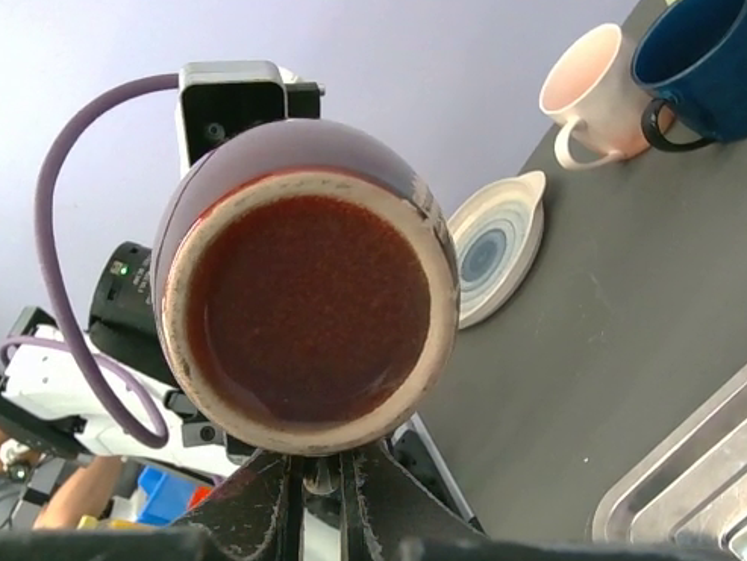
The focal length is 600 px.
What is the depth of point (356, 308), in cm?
9.4
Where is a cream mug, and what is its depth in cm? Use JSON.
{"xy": [591, 97], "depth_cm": 49.5}
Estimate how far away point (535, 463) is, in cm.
47.9
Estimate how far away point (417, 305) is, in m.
0.093
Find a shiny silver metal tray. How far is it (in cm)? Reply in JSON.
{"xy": [735, 481], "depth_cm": 33.9}
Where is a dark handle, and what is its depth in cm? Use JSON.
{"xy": [652, 112], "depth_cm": 42.9}
